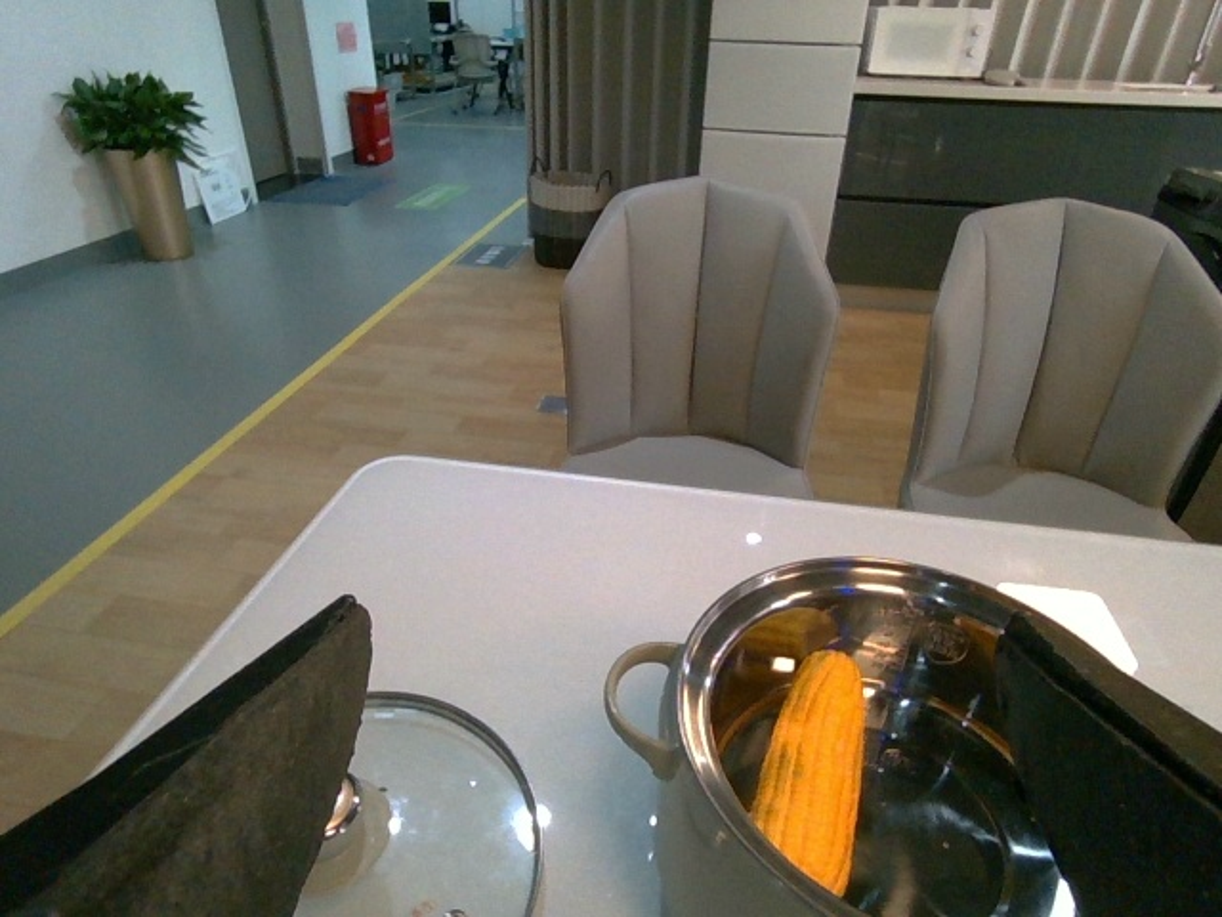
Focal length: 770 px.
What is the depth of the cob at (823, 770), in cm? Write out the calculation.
Real size: about 5.0 cm
Edges: (763, 764), (860, 775)
Size in the image = sqrt((860 - 763)^2 + (775 - 764)^2) = 98 px
Distance from the camera = focal length * real size / size in the image = 770 * 5.0 / 98 = 39.3 cm
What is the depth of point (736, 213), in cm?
135.6
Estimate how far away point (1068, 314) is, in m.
1.287
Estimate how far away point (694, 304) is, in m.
1.415
